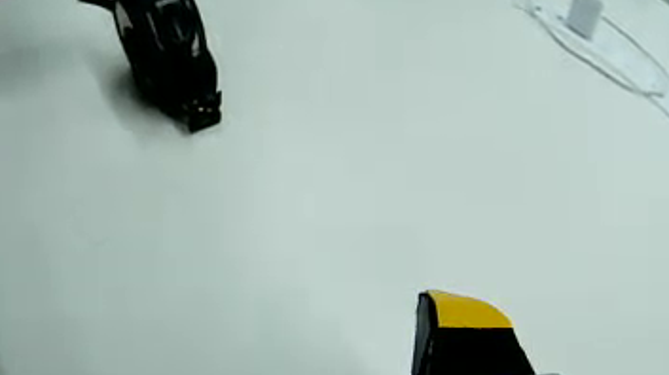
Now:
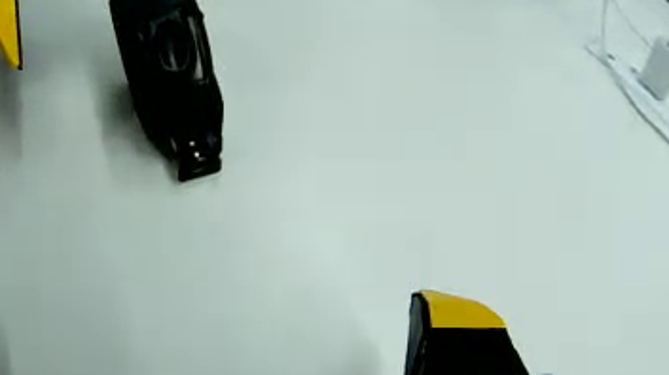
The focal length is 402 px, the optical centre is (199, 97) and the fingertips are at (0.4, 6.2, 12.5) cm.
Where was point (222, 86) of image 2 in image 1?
[213, 55]
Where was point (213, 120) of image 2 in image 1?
[210, 81]
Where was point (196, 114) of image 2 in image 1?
[195, 78]
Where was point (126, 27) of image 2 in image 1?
[134, 12]
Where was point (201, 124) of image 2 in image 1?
[201, 85]
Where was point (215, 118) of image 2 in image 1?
[211, 80]
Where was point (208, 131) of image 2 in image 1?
[207, 90]
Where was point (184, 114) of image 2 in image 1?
[187, 78]
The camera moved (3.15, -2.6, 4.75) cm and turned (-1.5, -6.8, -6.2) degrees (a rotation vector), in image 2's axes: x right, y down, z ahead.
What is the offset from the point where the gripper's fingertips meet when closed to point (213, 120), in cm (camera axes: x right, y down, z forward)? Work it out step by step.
In image 1: (210, 81)
Lens distortion: small
Corrected for the turn = (210, 81) rotated by (1.5, 6.8, 6.2) degrees = (260, 74)
Disparity in x = 260 - 213 = 47 px
Pixels from centre = 260 - 199 = 61 px
Depth = (focal length * move right - pixels from centre * move ahead) / disparity = (402 * 3.15 - 61 * 4.75) / 47 = (1266.3 - 289.75) / 47 = 976.55 / 47 = 20.8 cm
Right of the camera = (x - centre x) * depth / focal length = (213 - 199) * 20.8 / 402 = 0.7 cm
Down from the camera = (y - centre y) * depth / focal length = (120 - 97) * 20.8 / 402 = 1.2 cm
Offset = (right, down, depth) - fingertips = (0.7, 1.2, 20.8) - (0.4, 6.2, 12.5) = (0.3, -5.0, 8.3) cm
Is that point where the fingertips would close? no
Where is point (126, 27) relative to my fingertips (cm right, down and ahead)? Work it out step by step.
In image 1: (134, 12)
Lens distortion: small
Corrected for the turn = (134, 12) rotated by (1.5, 6.8, 6.2) degrees = (192, -2)
Disparity in x = 192 - 126 = 66 px
Pixels from centre = 192 - 199 = -7 px
Depth = (focal length * move right - pixels from centre * move ahead) / disparity = (402 * 3.15 - (-7) * 4.75) / 66 = (1266.3 - (-33.25)) / 66 = 1299.55 / 66 = 19.7 cm
Right of the camera = (x - centre x) * depth / focal length = (126 - 199) * 19.7 / 402 = -3.6 cm
Down from the camera = (y - centre y) * depth / focal length = (27 - 97) * 19.7 / 402 = -3.4 cm
Offset = (right, down, depth) - fingertips = (-3.6, -3.4, 19.7) - (0.4, 6.2, 12.5) = (-4.0, -9.6, 7.2) cm
Is that point where the fingertips would close? no
